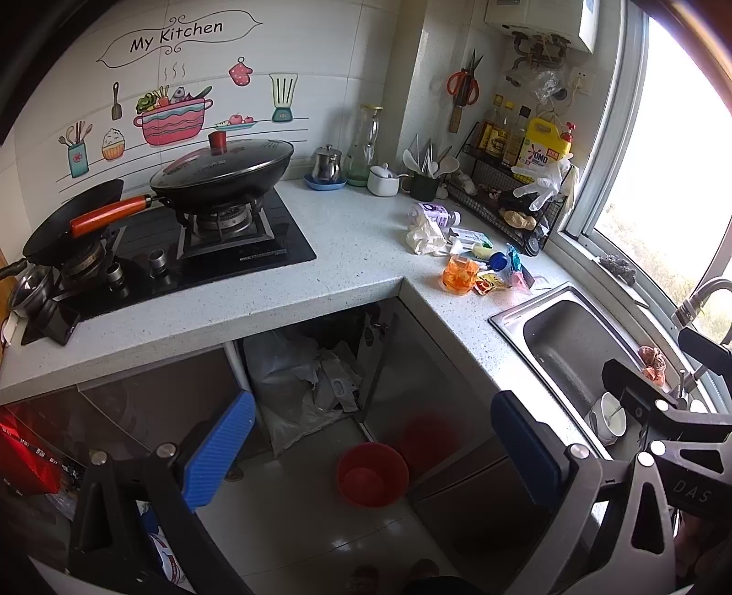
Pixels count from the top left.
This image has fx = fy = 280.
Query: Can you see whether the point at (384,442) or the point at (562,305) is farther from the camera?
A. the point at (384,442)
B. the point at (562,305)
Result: A
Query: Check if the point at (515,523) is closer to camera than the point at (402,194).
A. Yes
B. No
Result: A
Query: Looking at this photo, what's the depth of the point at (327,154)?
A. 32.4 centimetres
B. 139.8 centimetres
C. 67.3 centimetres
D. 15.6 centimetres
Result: C
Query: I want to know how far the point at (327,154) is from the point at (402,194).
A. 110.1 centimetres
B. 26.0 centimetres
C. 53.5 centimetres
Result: B
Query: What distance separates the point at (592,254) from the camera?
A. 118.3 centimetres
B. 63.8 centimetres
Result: B
